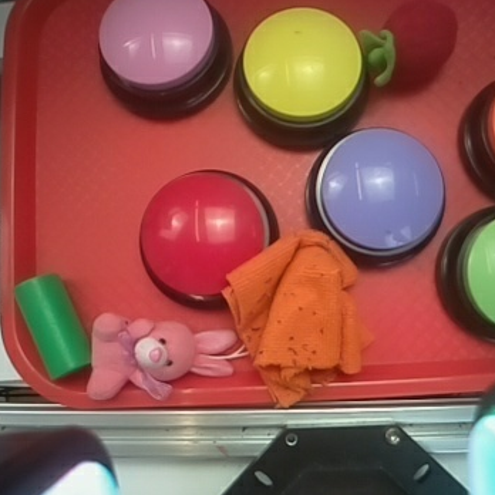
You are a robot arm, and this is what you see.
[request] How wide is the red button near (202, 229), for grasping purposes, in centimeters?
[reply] 8.2 centimeters
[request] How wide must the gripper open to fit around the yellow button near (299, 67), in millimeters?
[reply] 72 millimeters
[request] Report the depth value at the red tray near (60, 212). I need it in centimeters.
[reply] 30.3 centimeters
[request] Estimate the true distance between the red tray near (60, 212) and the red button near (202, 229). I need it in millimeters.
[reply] 107 millimeters
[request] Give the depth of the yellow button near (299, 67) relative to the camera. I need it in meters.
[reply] 0.274 meters
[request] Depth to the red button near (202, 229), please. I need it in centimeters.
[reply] 27.2 centimeters
